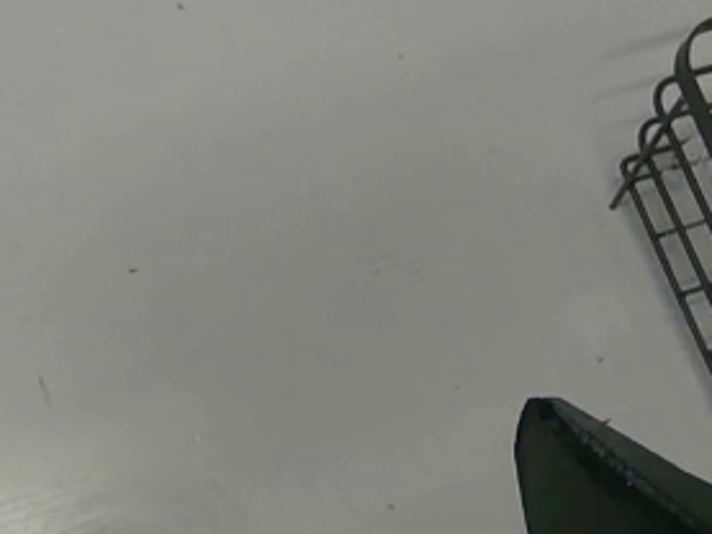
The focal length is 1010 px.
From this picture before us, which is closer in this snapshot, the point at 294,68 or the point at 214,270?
the point at 214,270

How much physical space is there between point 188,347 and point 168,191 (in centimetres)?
7.8

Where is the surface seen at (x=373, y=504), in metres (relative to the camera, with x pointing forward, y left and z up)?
(0.449, -0.008, -0.106)

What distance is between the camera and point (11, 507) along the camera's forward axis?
0.417 metres

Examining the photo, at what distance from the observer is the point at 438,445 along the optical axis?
0.464 meters

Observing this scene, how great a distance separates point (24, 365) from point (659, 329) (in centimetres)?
30.3

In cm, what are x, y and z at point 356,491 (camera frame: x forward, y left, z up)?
(44.9, 0.0, -10.1)

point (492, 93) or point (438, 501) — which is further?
point (492, 93)

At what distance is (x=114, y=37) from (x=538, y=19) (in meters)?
0.226

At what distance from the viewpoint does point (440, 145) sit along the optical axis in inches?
20.35

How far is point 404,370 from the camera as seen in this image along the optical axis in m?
0.473

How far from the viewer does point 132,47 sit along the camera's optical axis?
50.3cm

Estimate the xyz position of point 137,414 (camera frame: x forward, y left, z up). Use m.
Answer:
(0.441, 0.098, -0.066)

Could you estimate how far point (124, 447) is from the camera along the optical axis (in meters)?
0.435

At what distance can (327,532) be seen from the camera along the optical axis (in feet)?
1.444

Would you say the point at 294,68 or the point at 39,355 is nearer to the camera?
the point at 39,355

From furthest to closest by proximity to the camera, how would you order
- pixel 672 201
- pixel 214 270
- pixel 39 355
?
pixel 672 201, pixel 214 270, pixel 39 355

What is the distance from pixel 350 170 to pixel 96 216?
0.127 meters

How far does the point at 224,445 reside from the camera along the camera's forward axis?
1.458 feet

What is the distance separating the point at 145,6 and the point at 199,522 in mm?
261

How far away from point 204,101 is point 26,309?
13.6cm

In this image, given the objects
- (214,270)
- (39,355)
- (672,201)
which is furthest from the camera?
(672,201)

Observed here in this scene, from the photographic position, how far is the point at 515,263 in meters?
0.502
